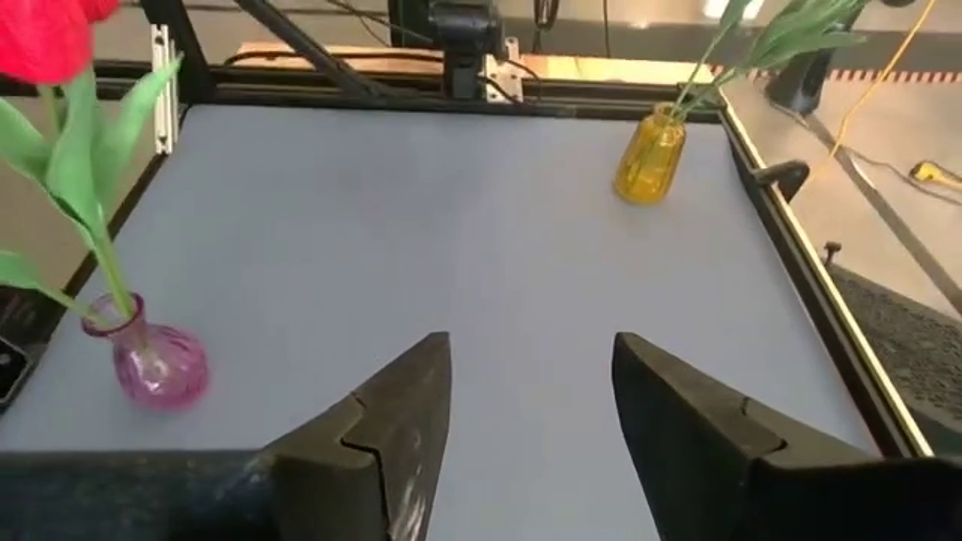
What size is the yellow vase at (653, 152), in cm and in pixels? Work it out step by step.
Physical size ≈ 11.9 cm
Edges: (634, 204), (671, 104)
Size in the image = √((671 − 634)² + (204 − 104)²) = 107 px
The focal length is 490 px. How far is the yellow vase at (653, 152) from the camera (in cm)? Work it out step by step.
Distance = focal length × physical size / size in the image = 490 × 11.9 / 107 = 54.5 cm
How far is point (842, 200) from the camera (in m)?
2.013
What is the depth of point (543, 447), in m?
0.399
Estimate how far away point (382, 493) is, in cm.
6.1
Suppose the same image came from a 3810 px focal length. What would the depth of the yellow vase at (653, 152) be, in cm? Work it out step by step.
Distance = focal length × physical size / size in the image = 3810 × 11.9 / 107 = 423.7 cm
